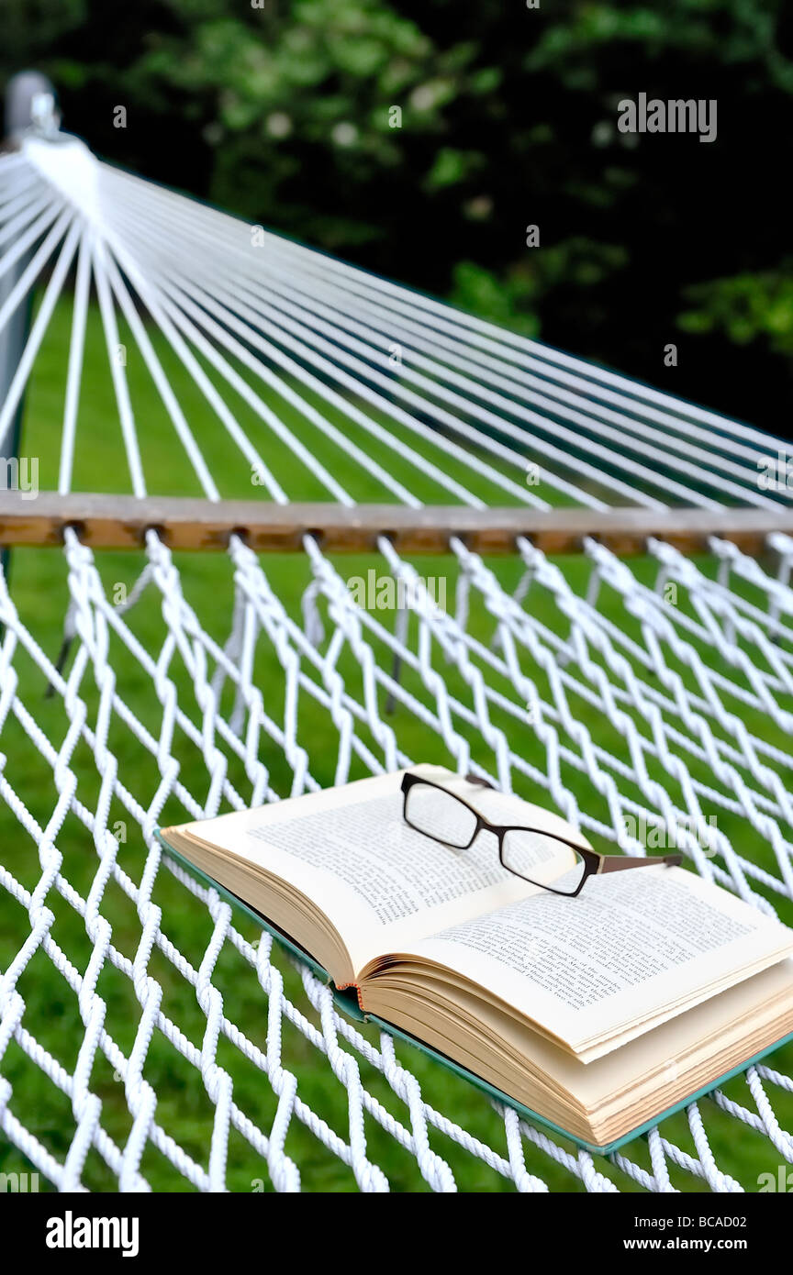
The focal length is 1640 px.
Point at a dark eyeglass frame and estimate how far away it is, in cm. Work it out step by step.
Pixel: (501, 829)
Opposite edges: (405, 798), (677, 865)
Size in pixels = sqrt((677 - 405)^2 + (865 - 798)^2) = 280 px
Real size: about 14.7 cm
Depth = focal length * real size / size in pixels = 1640 * 14.7 / 280 = 86.1 cm
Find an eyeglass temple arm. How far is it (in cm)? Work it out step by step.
Pixel: (636, 862)
Opposite edges: (600, 865), (682, 859)
Size in pixels = sqrt((682 - 600)^2 + (865 - 859)^2) = 82 px
Real size: about 4.3 cm
Depth = focal length * real size / size in pixels = 1640 * 4.3 / 82 = 86.0 cm
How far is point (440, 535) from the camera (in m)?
1.253
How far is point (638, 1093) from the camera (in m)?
0.737
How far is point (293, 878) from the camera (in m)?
0.829
